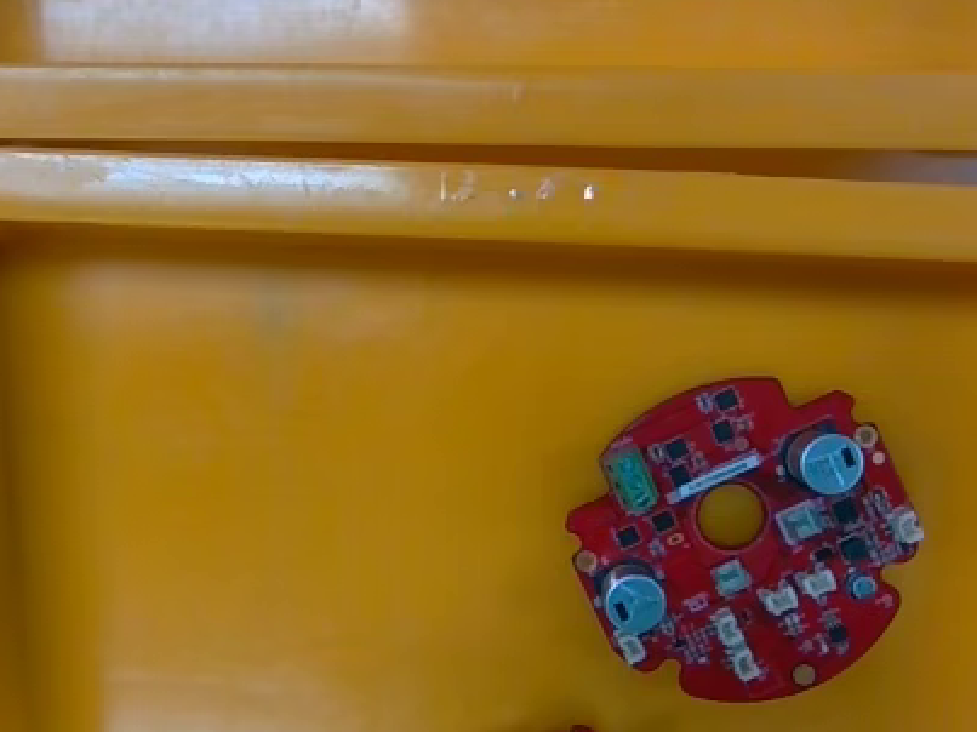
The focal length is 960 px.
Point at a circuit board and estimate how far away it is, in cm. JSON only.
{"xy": [813, 590], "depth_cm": 26.2}
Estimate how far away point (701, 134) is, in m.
0.190
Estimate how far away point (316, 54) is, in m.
0.251
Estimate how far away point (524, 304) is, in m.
0.262
